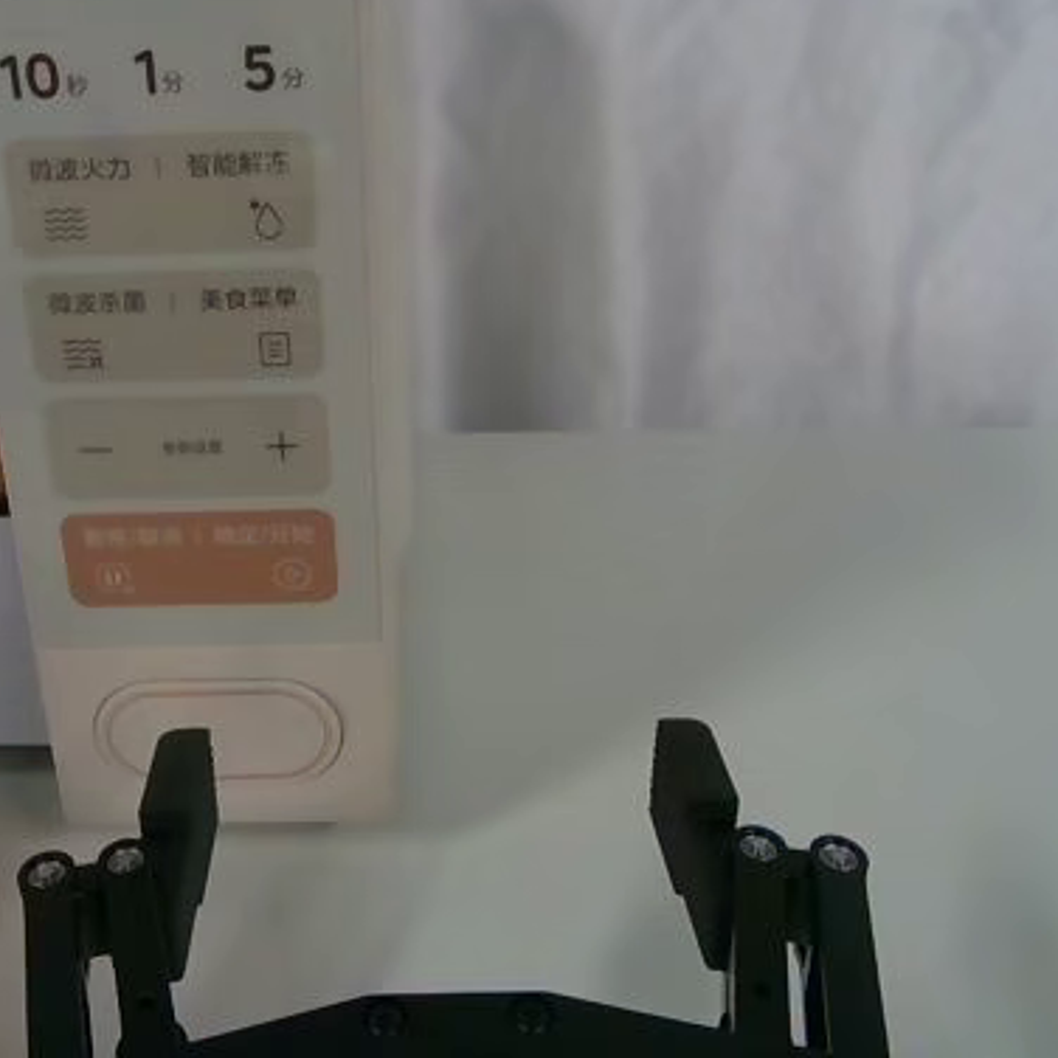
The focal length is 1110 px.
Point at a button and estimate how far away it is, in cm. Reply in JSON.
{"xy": [279, 733], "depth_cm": 25.7}
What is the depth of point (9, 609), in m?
0.246
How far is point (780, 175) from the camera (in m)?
0.541
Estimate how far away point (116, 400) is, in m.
0.225
